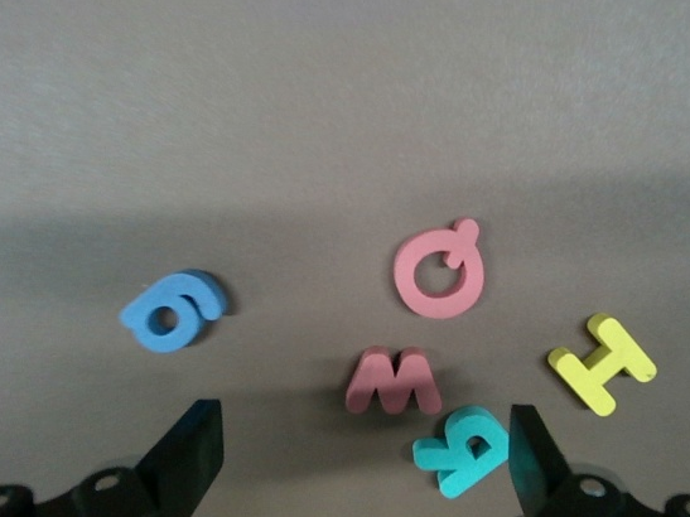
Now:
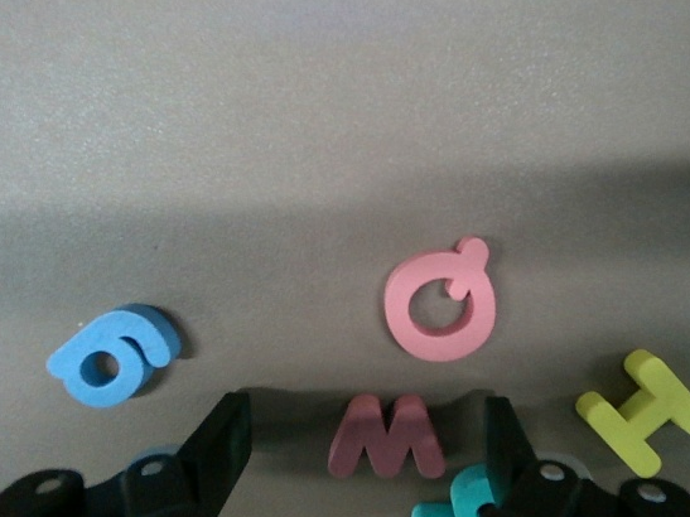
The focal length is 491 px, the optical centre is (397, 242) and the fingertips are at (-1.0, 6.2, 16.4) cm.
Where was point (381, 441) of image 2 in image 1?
[389, 384]
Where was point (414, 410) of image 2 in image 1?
[417, 360]
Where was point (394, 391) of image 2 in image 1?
[400, 343]
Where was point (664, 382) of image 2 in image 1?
[618, 339]
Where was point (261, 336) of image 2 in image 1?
[293, 297]
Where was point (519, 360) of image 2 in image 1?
[502, 318]
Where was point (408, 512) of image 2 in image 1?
[409, 442]
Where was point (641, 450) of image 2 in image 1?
[599, 394]
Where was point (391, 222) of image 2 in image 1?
[400, 205]
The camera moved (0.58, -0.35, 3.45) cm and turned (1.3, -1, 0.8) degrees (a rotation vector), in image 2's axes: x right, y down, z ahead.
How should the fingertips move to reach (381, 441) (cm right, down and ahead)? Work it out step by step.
In image 1: (389, 384)
Lens distortion: small
With the camera's turn undone = (389, 384) rotated by (-1.3, 1, -0.8) degrees = (400, 396)
Shift in y = 396 - 441 = -45 px
Pixels from centre = 396 - 242 = 154 px
Depth = (focal length * move down - pixels from centre * move ahead) / shift = (491 * (-0.35) - 154 * 3.45) / (-45) = (-171.85 - 531.3) / (-45) = -703.15 / (-45) = 15.6 cm
Right of the camera = (x - centre x) * depth / focal length = (381 - 397) * 15.6 / 491 = -0.5 cm
Down from the camera = (y - centre y) * depth / focal length = (441 - 242) * 15.6 / 491 = 6.3 cm
From the fingertips = (right, down, depth) - fingertips = (-0.5, 6.3, 15.6) - (-1.0, 6.2, 16.4) = (0.5, 0.1, -0.8) cm
Would closing now pinch that exact spot? yes
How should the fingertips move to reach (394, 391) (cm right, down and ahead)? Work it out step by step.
In image 1: (400, 343)
Lens distortion: small
With the camera's turn undone = (400, 343) rotated by (-1.3, 1, -0.8) degrees = (410, 355)
Shift in y = 355 - 391 = -36 px
Pixels from centre = 355 - 242 = 113 px
Depth = (focal length * move down - pixels from centre * move ahead) / shift = (491 * (-0.35) - 113 * 3.45) / (-36) = (-171.85 - 389.85) / (-36) = -561.7 / (-36) = 15.6 cm
Right of the camera = (x - centre x) * depth / focal length = (394 - 397) * 15.6 / 491 = -0.1 cm
Down from the camera = (y - centre y) * depth / focal length = (391 - 242) * 15.6 / 491 = 4.7 cm
From the fingertips = (right, down, depth) - fingertips = (-0.1, 4.7, 15.6) - (-1.0, 6.2, 16.4) = (0.9, -1.5, -0.8) cm
Would closing now pinch that exact spot? maybe
